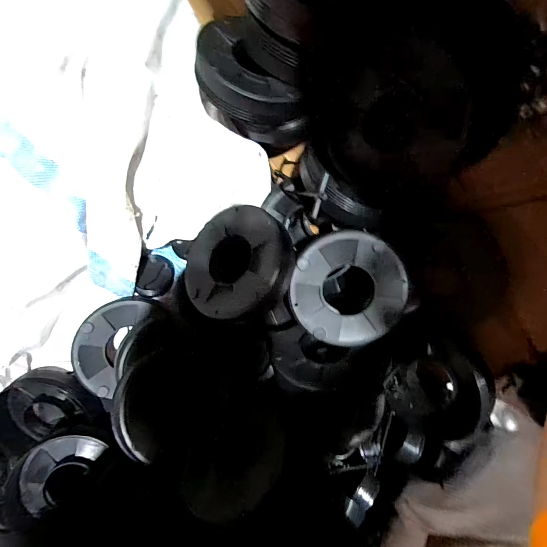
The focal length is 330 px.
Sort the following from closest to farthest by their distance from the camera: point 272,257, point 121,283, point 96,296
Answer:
1. point 272,257
2. point 121,283
3. point 96,296

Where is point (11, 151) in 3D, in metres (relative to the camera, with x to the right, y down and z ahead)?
(-0.342, -0.159, 0.424)

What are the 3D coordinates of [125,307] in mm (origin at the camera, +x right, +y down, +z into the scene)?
(-225, 52, 494)

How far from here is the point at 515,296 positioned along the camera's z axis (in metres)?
0.433

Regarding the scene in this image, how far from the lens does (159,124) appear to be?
43.7cm

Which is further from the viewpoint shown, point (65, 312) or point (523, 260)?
point (65, 312)

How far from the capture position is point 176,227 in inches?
20.18

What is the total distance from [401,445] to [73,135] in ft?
2.075

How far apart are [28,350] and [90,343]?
12.4 centimetres

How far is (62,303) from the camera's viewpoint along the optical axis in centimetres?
50.6

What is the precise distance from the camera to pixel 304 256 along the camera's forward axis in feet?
1.363

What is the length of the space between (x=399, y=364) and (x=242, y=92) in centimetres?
45.1

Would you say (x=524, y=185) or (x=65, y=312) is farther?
(x=65, y=312)

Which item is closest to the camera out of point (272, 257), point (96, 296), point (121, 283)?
point (272, 257)

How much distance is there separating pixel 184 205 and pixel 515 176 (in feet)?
1.501

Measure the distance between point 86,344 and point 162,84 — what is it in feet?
1.212

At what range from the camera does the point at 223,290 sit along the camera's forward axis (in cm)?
41.1

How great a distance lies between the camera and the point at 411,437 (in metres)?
0.491

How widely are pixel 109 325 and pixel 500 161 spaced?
0.584 m

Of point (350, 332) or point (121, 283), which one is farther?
point (121, 283)

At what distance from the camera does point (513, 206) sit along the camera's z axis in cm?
42.9

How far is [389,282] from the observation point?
1.345ft

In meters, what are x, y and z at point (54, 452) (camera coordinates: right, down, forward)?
(-0.315, 0.258, 0.467)
